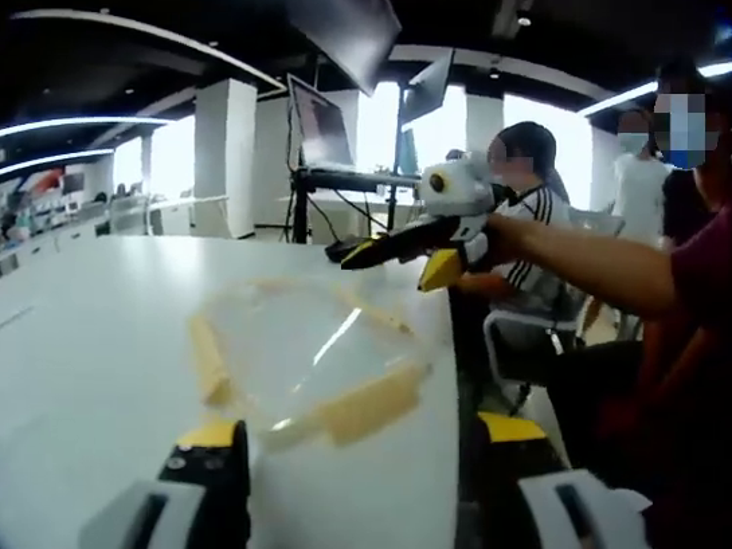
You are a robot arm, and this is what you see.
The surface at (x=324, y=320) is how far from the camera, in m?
0.271

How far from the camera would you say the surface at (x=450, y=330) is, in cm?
25.8

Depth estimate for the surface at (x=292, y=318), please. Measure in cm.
26.7

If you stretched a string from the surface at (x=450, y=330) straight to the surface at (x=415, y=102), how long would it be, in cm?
148.2

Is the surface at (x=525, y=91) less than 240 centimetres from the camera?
no

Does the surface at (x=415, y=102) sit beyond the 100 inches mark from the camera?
no

